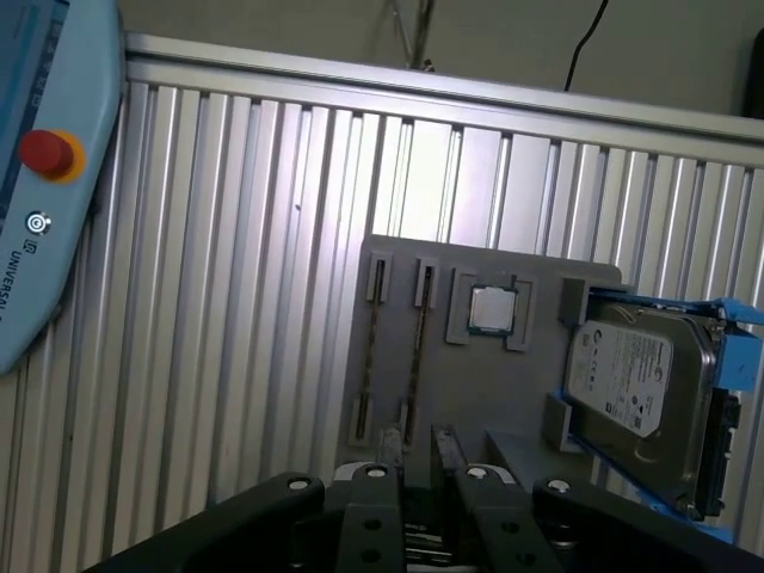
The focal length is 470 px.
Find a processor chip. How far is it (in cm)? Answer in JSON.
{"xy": [490, 309], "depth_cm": 35.6}
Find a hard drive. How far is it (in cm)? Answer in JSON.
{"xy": [633, 383], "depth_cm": 28.0}
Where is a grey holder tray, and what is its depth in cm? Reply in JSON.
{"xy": [503, 393], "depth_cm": 37.1}
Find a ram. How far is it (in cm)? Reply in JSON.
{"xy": [418, 352], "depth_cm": 36.5}
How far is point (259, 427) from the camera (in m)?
0.38
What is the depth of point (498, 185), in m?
0.37
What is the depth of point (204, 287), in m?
0.37
